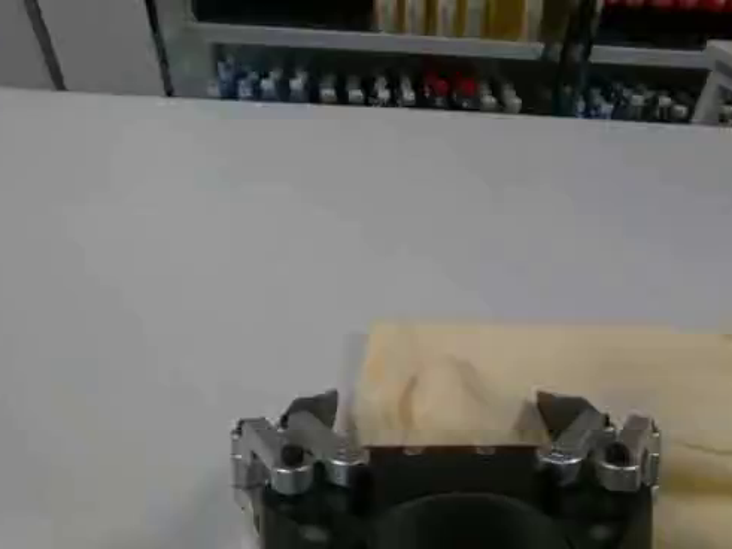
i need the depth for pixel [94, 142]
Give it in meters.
0.483 meters.

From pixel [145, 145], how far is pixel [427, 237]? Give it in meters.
0.291 meters.

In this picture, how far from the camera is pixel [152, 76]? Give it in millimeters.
1897 millimeters.

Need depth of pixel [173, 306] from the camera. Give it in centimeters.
29.9 centimeters.

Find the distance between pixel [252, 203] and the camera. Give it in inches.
15.7 inches.

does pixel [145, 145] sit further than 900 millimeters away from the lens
No.

